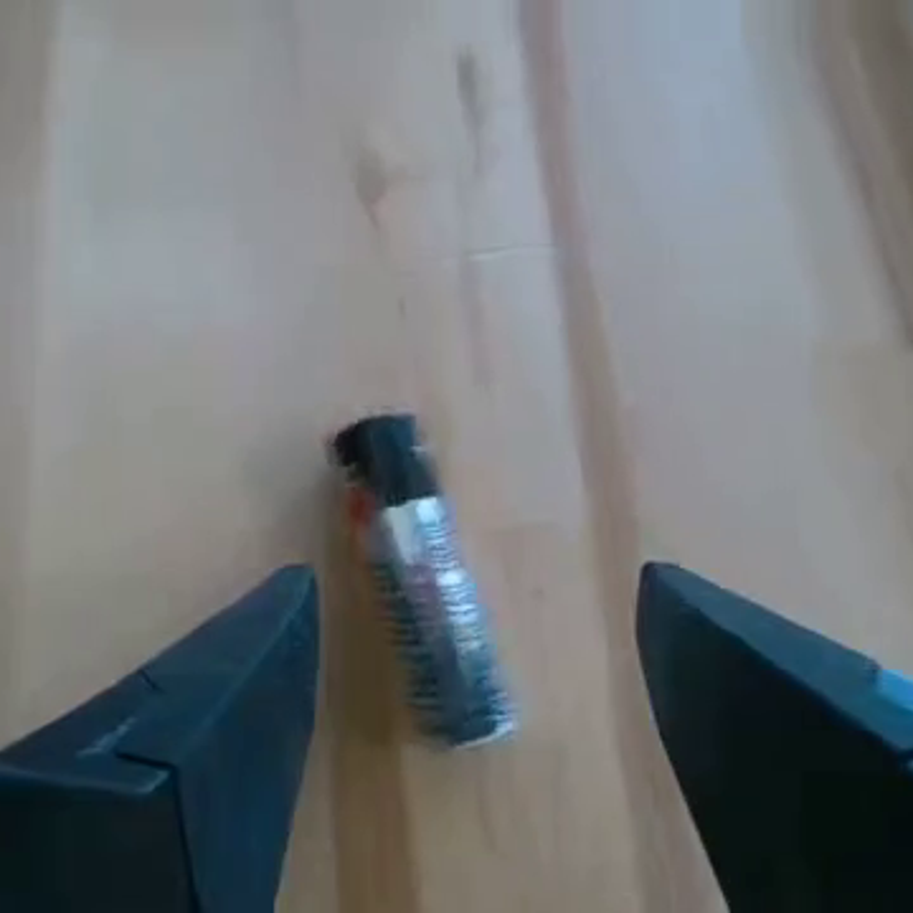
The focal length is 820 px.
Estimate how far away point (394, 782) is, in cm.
11.7
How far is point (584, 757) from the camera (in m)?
0.121
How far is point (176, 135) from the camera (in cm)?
14.1
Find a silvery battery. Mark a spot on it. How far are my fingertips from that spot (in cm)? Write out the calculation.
Where the fingertips would meet: at (490, 596), depth ≈ 10.9 cm
Silvery battery: at (460, 701), depth ≈ 11.1 cm
Ahead = object depth - fingertip depth = 11.1 - 10.9 = 0.2 cm
Right of the fingertips ≈ -0.4 cm
Down from the fingertips ≈ 1.5 cm
Distance = √(ahead² + right² + down²) = √(0.2² + (-0.4)² + 1.5²) = 1.6 cm
